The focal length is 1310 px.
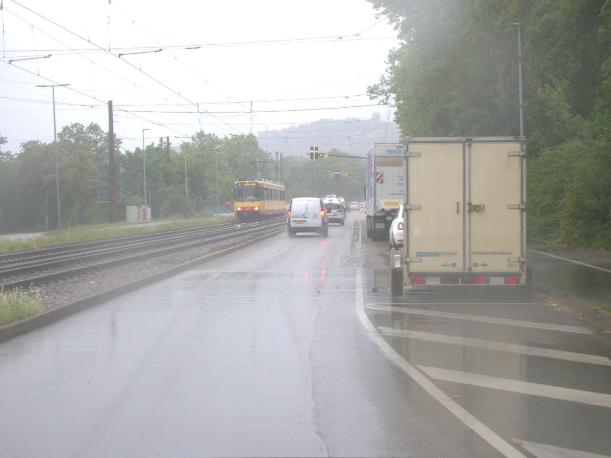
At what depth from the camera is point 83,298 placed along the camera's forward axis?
18454mm

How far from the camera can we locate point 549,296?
20528 mm

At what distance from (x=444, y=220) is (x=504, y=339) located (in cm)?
207

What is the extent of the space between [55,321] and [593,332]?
21.8ft

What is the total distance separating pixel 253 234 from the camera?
47.2 metres

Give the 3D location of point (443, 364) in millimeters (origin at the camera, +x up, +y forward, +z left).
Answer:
(-2110, 20502, -2167)

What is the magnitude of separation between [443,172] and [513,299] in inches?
89.6

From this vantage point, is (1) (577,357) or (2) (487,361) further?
(2) (487,361)

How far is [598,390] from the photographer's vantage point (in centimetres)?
1057

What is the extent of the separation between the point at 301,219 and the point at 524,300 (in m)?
39.0

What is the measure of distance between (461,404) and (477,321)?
1.30 metres

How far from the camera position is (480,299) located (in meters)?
20.2

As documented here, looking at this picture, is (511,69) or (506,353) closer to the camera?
(506,353)

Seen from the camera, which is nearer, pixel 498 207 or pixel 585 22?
pixel 498 207

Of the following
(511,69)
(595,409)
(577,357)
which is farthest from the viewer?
(511,69)

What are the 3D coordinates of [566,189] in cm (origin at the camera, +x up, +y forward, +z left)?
(127, 4191, -836)

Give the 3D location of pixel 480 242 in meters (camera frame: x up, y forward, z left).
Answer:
(-0.21, 20.51, -2.74)

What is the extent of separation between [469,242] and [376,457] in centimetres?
1303

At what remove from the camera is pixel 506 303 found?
19125 mm

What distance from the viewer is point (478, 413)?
20.4 metres

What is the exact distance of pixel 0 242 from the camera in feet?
140

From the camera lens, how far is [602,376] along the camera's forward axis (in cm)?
1152

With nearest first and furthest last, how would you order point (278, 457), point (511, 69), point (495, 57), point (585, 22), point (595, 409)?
point (278, 457)
point (595, 409)
point (585, 22)
point (511, 69)
point (495, 57)
